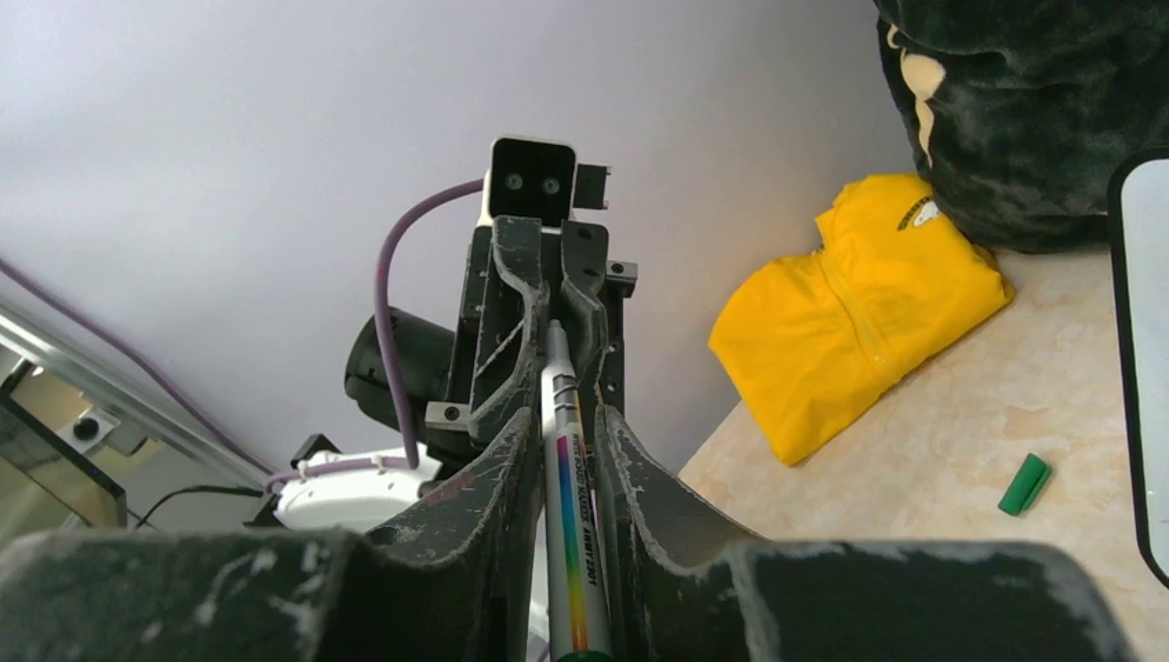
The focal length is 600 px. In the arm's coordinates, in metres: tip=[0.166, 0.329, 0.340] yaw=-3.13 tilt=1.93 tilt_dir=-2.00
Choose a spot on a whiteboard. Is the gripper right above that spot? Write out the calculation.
Whiteboard: at (1137, 196)
Where the gripper would land: below the image
Offset right in the image: about 0.186 m
Offset up in the image: about 0.106 m
Image right, in the arm's axes = (cos(yaw), sin(yaw)) = (cos(-3.13), sin(-3.13)) = (-1.000, -0.012)
Image up, in the arm's axes = (-sin(yaw), cos(yaw)) = (0.012, -1.000)
Move = offset right * image right + offset up * image up = 0.186 * (-1.000, -0.012) + 0.106 * (0.012, -1.000) = (-0.185, -0.108) m
Target = tip + move = (0.166, 0.329) + (-0.185, -0.108) = (-0.019, 0.221) m
Length of the move = sqrt((-0.185)^2 + (-0.108)^2) = 0.214 m
Lined up (within 0.02 m)? 0.214 >= 0.02, so no
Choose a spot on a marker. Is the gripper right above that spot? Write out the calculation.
Marker: at (578, 613)
Where the gripper would land: below the image
Offset right in the image: about 0.002 m
Offset up in the image: about -0.066 m (measured in the arm's xy plane; from this camera angle, the point appears above the landing spot)
Image right, in the arm's axes = (cos(yaw), sin(yaw)) = (cos(-3.13), sin(-3.13)) = (-1.000, -0.012)
Image up, in the arm's axes = (-sin(yaw), cos(yaw)) = (0.012, -1.000)
Move = offset right * image right + offset up * image up = 0.002 * (-1.000, -0.012) + (-0.066) * (0.012, -1.000) = (-0.003, 0.066) m
Target = tip + move = (0.166, 0.329) + (-0.003, 0.066) = (0.163, 0.395) m
Length of the move = sqrt((-0.003)^2 + 0.066^2) = 0.066 m
Lined up (within 0.02 m)? 0.066 >= 0.02, so no
